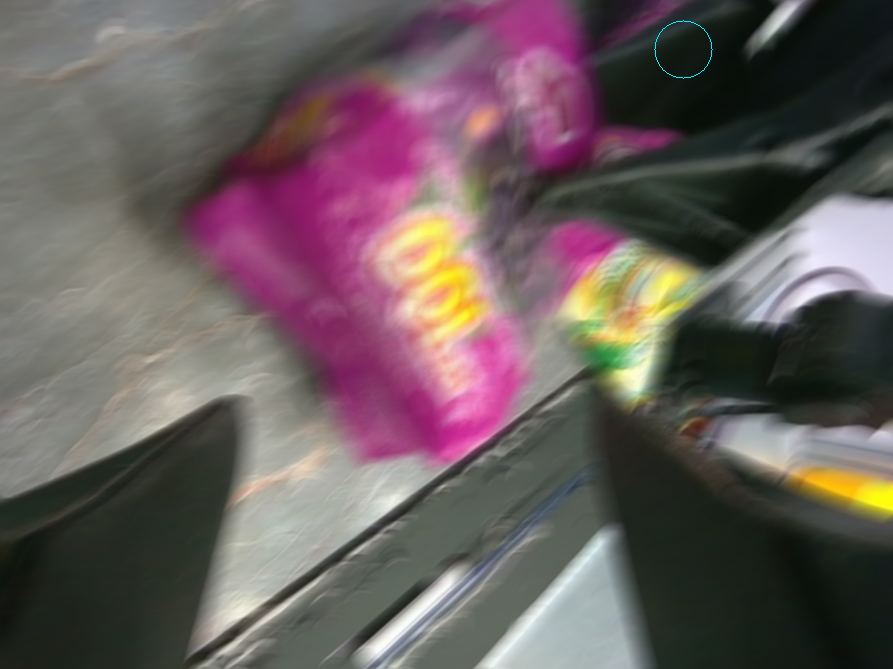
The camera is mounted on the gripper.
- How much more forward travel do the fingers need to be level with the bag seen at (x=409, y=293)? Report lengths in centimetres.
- About 5.0 cm
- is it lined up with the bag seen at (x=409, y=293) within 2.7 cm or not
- Yes
